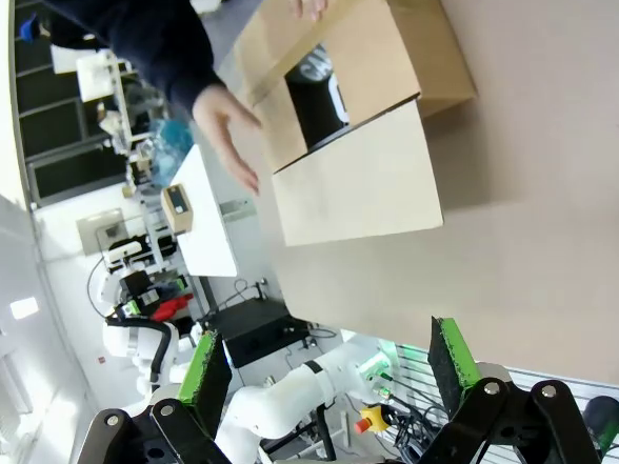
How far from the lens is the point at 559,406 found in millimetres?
79

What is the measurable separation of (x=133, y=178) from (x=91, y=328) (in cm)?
192.9

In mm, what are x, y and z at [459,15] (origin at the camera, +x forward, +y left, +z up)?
(362, -168, 246)

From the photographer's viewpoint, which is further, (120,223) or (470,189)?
(120,223)

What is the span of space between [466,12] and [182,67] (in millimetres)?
365

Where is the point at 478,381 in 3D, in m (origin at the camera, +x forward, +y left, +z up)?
(0.098, -0.049, -0.043)

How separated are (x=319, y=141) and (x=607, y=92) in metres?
0.364

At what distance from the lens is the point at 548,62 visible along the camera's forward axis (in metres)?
0.295

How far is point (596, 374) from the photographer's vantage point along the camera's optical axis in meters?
0.327

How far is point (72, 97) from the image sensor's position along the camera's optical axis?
14.325ft

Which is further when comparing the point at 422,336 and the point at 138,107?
the point at 138,107

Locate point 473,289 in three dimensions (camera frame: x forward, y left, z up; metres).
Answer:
(0.471, -0.216, -0.075)

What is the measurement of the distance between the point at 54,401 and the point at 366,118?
359.3 centimetres

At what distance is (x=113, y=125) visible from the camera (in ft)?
12.712

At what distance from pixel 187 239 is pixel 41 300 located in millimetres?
2861

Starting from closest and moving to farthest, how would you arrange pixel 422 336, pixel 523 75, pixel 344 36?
pixel 523 75
pixel 344 36
pixel 422 336

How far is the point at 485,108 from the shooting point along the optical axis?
1.249ft

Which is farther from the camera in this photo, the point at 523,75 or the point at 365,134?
the point at 365,134

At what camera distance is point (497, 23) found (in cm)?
32.7

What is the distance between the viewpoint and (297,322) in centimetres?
278.1

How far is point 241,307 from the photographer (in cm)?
329.0

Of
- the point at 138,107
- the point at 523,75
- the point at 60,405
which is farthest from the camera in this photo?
the point at 138,107

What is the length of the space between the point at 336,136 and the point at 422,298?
0.912 ft
